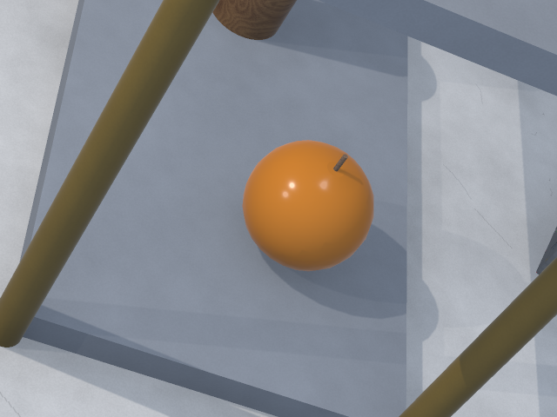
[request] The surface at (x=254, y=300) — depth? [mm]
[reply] 713 millimetres
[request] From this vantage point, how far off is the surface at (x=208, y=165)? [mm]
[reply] 753 millimetres
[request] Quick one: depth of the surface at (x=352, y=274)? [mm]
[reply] 752 millimetres
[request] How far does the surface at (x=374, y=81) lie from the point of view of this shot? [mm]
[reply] 850 millimetres
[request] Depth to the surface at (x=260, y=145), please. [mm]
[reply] 778 millimetres
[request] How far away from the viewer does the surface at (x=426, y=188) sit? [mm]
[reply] 841 millimetres
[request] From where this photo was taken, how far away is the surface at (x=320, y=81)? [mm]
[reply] 830 millimetres
